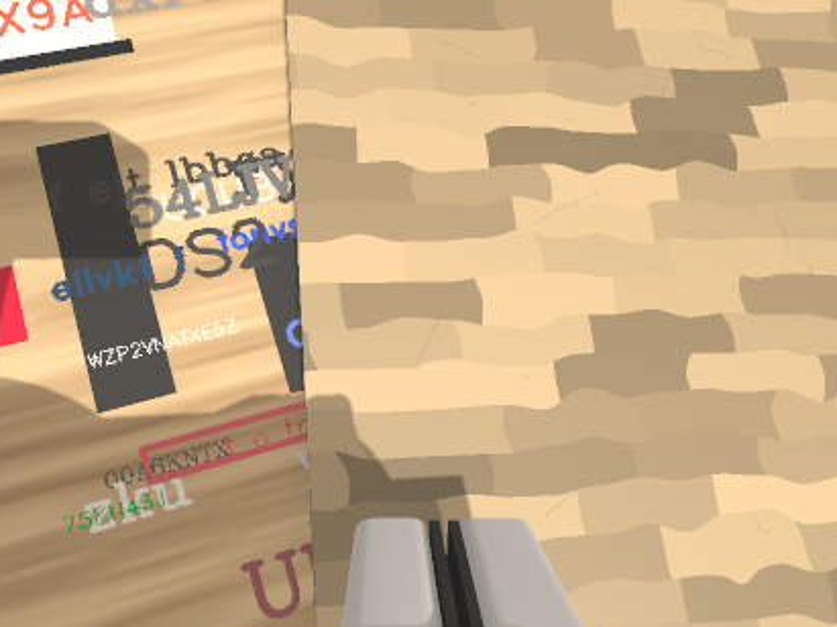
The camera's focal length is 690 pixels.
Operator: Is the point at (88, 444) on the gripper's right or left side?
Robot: left
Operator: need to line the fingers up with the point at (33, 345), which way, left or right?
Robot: left
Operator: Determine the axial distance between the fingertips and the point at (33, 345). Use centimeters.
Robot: 6.3 cm
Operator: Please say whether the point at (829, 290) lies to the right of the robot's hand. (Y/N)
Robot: Y
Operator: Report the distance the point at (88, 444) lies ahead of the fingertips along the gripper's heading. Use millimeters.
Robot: 52 mm
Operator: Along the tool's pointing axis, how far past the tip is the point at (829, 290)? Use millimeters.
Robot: 94 mm
